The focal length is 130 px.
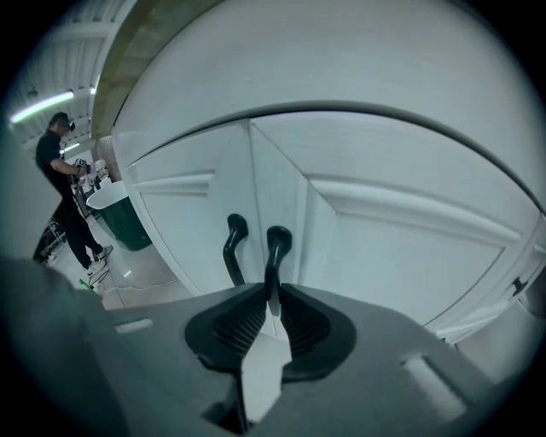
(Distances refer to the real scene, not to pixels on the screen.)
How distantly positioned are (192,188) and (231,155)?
5.3 centimetres

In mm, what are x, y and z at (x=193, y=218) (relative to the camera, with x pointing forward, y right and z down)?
(119, -81, -3)

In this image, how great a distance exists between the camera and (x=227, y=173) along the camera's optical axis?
7.7 centimetres

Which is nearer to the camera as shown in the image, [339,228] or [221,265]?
[339,228]

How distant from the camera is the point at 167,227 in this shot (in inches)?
6.43

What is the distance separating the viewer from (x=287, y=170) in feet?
0.20

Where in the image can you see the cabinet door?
(409, 255)

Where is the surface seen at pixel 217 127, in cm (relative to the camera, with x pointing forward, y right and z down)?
(6.4, -3.3, -5.6)

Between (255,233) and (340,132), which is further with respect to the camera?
(255,233)

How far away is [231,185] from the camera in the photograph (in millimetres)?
80

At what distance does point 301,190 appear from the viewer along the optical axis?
6.5cm

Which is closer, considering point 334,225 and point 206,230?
point 334,225

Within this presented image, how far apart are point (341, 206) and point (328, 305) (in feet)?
0.19

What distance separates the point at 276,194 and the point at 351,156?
0.136 ft

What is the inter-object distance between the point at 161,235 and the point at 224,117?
0.24 meters

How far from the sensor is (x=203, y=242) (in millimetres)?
134

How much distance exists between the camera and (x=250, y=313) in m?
0.08

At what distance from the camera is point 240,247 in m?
0.11
